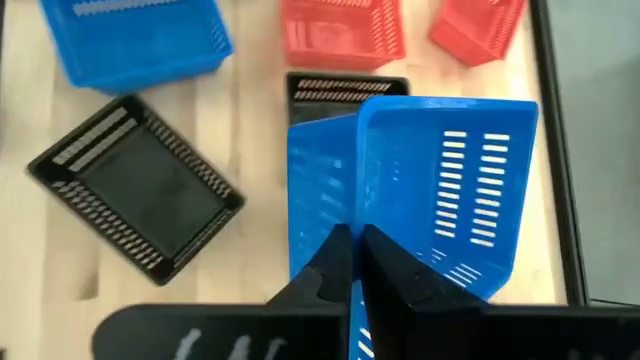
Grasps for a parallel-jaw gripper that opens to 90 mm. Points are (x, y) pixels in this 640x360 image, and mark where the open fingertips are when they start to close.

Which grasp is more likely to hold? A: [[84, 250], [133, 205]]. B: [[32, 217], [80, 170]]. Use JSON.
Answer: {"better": "A", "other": "off_balance"}

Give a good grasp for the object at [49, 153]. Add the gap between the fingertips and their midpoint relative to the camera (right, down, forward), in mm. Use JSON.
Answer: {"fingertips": [[93, 238], [121, 213]], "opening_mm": 32, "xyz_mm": [-205, 41, 307]}

